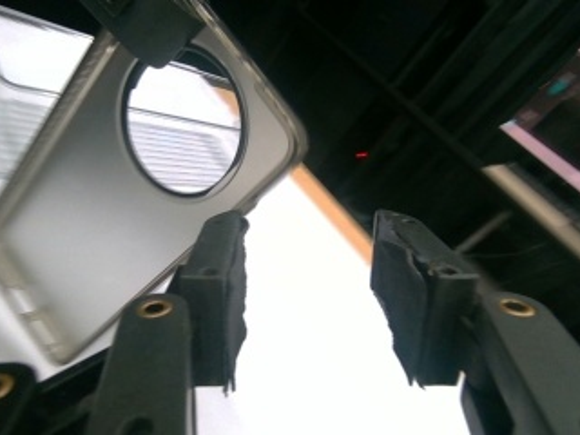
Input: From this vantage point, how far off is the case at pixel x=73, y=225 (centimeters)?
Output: Approximately 17.0 cm.
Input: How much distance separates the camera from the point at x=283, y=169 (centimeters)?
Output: Approximately 13.5 cm.
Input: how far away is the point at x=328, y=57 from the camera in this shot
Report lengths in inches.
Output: Approximately 59.5 in.
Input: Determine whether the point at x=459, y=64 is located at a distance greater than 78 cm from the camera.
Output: Yes.
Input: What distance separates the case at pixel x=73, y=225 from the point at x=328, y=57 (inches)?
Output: Approximately 58.9 in.
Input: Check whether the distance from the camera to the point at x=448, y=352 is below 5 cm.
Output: No.
